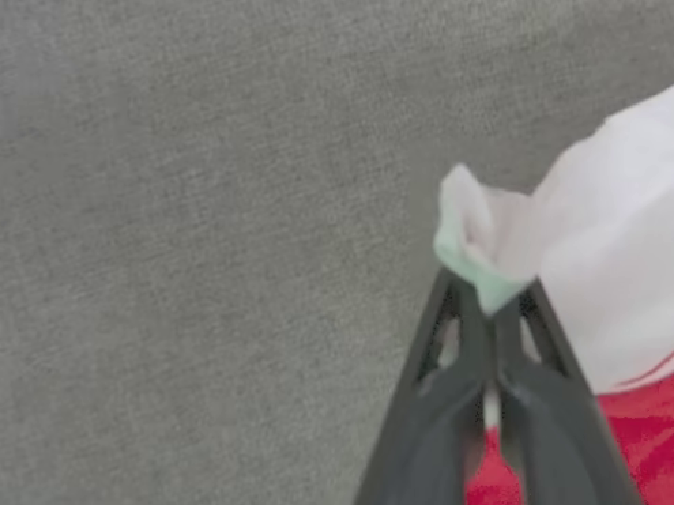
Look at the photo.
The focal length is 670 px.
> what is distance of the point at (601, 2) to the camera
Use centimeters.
approx. 21.4 cm
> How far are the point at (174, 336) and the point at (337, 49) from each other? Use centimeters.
approx. 11.1 cm
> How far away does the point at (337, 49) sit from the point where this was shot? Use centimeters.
approx. 23.4 cm
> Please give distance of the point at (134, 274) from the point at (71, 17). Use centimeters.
approx. 8.8 cm
